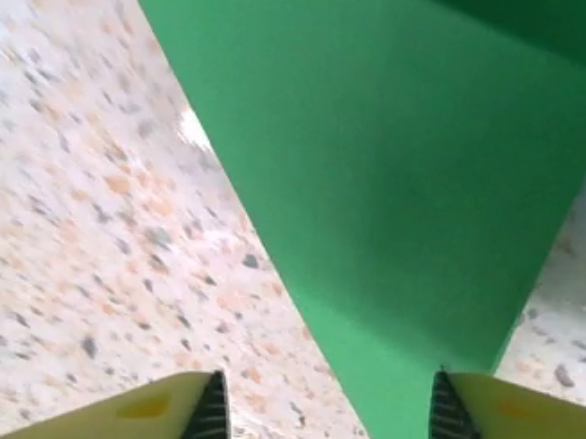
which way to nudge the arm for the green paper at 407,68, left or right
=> right
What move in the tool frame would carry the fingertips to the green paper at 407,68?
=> right: 1.2 centimeters / up: 3.6 centimeters / forward: 3.2 centimeters
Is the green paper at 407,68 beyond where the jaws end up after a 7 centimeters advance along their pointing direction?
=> nope
